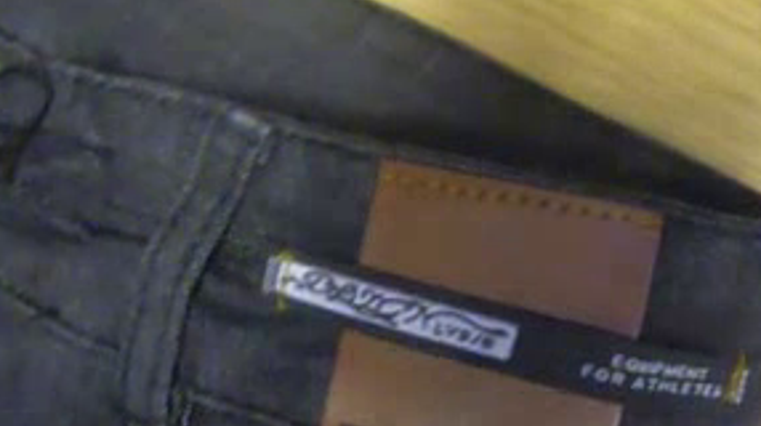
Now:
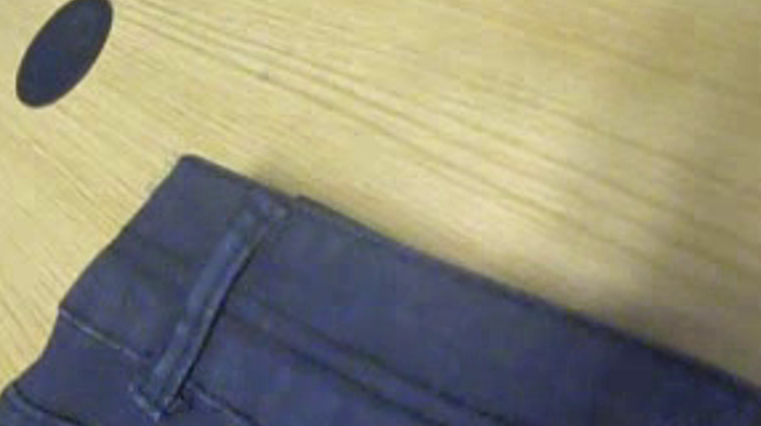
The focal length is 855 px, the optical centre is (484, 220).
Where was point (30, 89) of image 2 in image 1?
out of view
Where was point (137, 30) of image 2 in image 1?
out of view
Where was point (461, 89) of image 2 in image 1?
out of view
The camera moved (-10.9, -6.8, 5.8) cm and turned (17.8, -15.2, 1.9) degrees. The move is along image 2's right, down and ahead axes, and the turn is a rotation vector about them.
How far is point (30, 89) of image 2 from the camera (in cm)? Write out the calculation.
Match in image 1: out of view, so can't triangulate
Depth: about 33.6 cm
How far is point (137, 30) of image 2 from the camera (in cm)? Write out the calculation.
Match in image 1: out of view, so can't triangulate
Depth: about 32.1 cm
